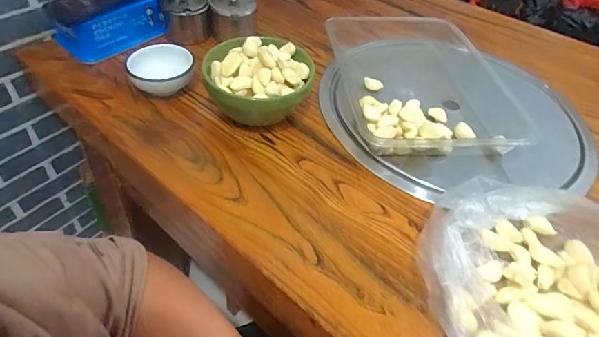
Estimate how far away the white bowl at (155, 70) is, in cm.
59.1
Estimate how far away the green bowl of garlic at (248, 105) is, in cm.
54.8
